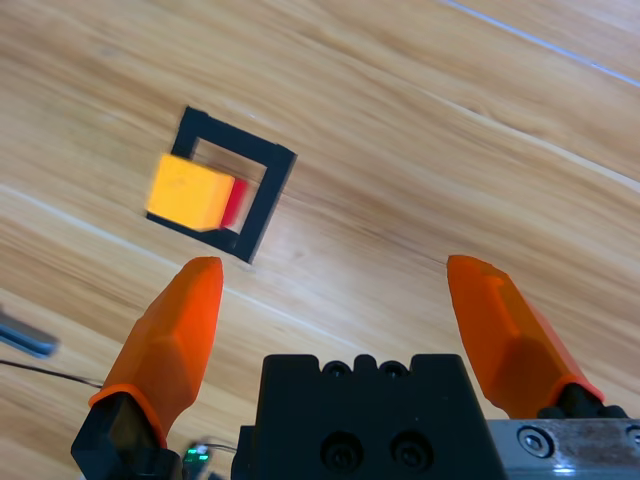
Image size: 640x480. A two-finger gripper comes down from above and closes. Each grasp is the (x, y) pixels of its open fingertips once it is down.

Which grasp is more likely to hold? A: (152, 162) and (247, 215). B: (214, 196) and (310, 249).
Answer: A

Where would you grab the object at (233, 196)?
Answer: [[195, 250], [199, 133]]

